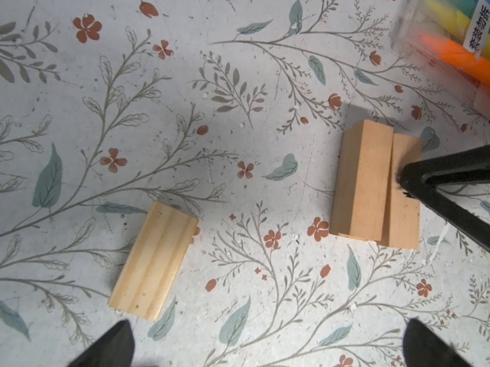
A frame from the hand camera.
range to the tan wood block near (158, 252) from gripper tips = 0.094 m
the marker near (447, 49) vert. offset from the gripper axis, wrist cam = up: 0.077 m
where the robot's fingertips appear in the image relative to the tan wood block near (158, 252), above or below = below
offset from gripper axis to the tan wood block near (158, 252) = left: 0.063 m, then down: 0.020 m
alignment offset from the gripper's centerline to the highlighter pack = right: 0.170 m, then up: 0.088 m
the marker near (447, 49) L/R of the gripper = right
